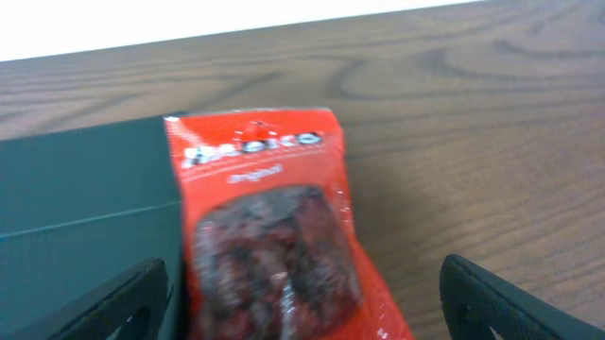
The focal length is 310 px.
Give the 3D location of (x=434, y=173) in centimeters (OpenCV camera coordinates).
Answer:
(9.5, 0.3, 21.6)

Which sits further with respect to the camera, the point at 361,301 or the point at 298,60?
the point at 298,60

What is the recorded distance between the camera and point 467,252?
18.7 cm

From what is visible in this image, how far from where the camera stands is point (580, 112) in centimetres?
24.8

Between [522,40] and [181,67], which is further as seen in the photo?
[522,40]

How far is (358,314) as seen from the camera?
5.57 inches

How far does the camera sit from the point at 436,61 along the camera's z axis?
0.277 meters

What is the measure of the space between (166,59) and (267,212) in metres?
0.193

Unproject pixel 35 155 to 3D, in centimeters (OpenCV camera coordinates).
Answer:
(-18.9, -0.9, 21.7)

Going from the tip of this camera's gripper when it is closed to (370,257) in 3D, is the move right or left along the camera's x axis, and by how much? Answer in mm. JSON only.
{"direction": "right", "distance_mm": 43}

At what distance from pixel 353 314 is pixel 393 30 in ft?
0.875

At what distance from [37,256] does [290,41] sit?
25.1 centimetres

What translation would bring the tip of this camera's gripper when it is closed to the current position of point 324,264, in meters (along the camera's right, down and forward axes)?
(0.013, 0.013, 0.056)

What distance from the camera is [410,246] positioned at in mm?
188

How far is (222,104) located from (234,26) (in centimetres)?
9.6

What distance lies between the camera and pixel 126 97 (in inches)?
9.77

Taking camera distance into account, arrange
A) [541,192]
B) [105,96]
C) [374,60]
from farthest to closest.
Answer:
[374,60], [105,96], [541,192]

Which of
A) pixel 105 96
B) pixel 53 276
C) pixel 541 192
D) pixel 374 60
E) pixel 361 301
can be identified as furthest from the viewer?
pixel 374 60

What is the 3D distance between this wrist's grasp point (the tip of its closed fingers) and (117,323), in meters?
0.049

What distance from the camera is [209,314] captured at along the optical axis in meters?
0.141

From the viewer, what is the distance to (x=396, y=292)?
6.87 inches

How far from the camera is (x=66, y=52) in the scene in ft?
0.903

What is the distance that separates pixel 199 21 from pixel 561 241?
0.327 metres

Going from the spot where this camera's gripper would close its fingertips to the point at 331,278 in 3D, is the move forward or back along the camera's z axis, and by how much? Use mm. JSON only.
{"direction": "forward", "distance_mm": 54}

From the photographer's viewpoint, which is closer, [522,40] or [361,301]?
[361,301]

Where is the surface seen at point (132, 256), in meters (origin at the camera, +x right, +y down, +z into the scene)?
(-0.099, 0.052, 0.181)
